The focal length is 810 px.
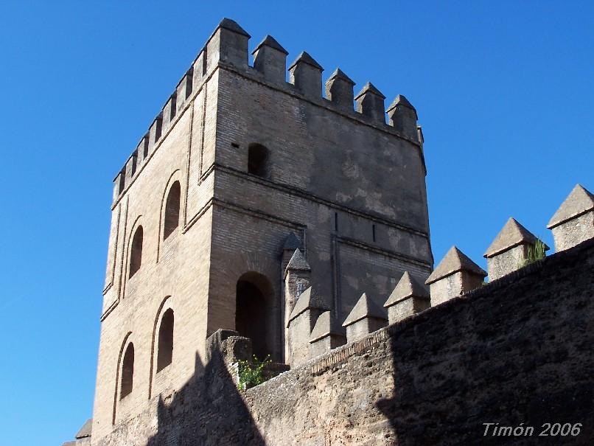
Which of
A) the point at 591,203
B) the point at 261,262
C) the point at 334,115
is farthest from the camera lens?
the point at 334,115

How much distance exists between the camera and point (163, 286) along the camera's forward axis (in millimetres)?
14625

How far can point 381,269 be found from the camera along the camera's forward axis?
1497 cm

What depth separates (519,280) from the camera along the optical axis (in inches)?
282

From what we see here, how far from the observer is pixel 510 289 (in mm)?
7242

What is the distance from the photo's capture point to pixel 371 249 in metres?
15.0

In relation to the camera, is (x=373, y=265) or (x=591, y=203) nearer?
(x=591, y=203)

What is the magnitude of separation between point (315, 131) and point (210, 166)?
2623 mm

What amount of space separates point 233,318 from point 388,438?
502 centimetres

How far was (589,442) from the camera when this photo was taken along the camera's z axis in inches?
246

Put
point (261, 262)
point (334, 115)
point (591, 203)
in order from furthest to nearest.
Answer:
point (334, 115) > point (261, 262) > point (591, 203)

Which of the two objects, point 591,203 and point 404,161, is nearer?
point 591,203

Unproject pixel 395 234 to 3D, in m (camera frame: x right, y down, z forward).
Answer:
(1.90, 0.21, 15.58)

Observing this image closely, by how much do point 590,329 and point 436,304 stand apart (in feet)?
6.53

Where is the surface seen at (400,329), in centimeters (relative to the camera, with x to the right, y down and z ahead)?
(106, 109, 823)

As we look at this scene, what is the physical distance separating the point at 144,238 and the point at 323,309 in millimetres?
5590

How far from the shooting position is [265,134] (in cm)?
1477

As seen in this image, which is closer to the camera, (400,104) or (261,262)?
(261,262)

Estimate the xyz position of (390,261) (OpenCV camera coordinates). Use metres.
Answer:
(1.77, 0.72, 15.20)

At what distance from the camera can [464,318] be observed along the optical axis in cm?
755

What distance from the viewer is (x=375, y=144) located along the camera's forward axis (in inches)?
644

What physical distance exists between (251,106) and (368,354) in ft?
24.0

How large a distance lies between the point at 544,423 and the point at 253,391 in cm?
481
